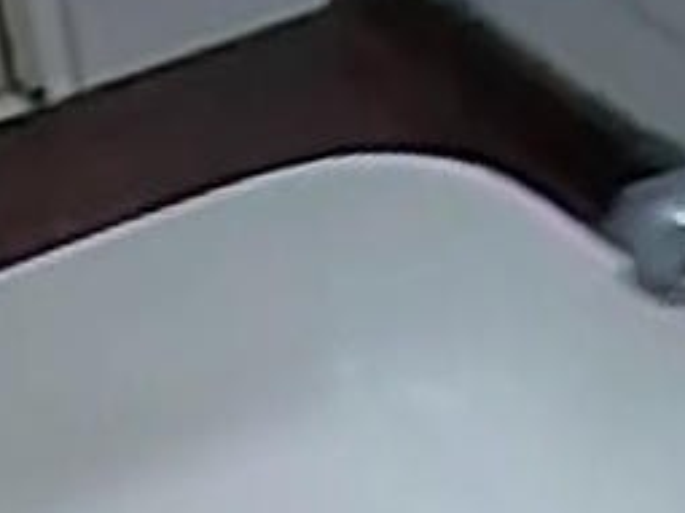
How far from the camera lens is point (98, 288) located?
74.4 centimetres

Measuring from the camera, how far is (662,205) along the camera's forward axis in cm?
54.7

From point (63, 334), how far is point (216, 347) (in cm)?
5.4

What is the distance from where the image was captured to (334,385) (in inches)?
29.91

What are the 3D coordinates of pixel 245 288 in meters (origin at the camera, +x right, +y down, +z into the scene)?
(-0.034, 0.011, 0.740)

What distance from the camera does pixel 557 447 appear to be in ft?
2.484

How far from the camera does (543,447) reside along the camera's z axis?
0.759 meters

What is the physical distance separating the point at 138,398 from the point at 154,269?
0.158 ft

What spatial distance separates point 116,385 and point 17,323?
0.157 ft

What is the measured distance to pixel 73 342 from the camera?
742 mm

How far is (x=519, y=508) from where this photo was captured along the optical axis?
0.761 meters

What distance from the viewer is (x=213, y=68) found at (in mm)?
1182

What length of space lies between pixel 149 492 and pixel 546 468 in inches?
5.80

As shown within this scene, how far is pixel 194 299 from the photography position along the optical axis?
2.428ft

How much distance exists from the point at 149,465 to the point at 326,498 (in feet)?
0.224

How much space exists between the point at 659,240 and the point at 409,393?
23.7cm

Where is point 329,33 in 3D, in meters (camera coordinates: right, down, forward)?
(-0.007, -0.120, 1.136)

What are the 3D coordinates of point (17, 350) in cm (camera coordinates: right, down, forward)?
(-11.4, 3.3, 73.5)
